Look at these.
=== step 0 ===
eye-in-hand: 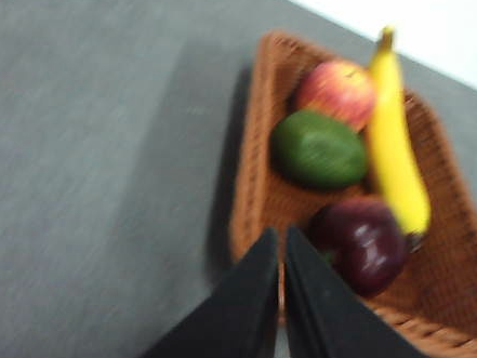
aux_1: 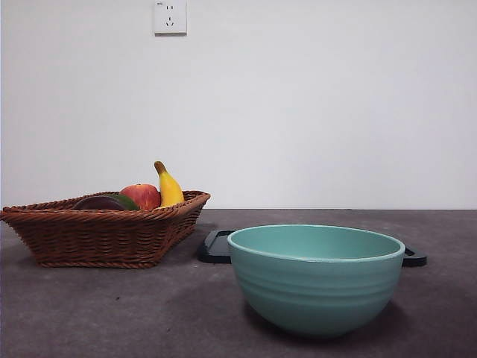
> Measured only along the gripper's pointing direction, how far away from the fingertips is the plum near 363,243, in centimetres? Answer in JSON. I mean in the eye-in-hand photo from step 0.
{"value_cm": 15}
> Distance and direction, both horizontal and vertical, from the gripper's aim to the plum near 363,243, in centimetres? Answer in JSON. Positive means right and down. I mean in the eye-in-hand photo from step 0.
{"right_cm": 5, "down_cm": 10}
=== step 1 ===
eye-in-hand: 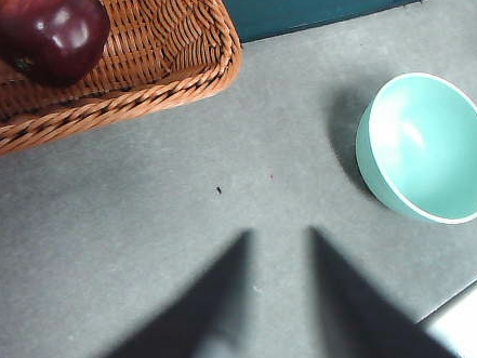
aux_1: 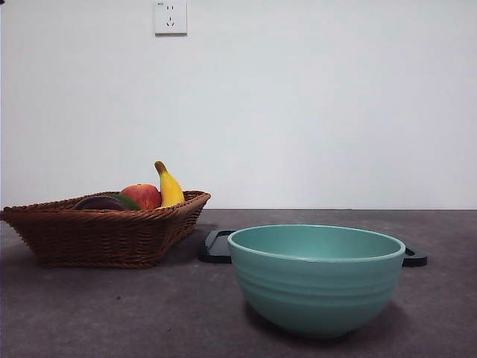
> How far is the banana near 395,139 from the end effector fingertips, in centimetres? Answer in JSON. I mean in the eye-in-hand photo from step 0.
{"value_cm": 32}
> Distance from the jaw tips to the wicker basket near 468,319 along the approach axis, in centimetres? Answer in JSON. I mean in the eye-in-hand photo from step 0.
{"value_cm": 15}
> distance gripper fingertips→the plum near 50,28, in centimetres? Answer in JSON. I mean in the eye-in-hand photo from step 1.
{"value_cm": 22}
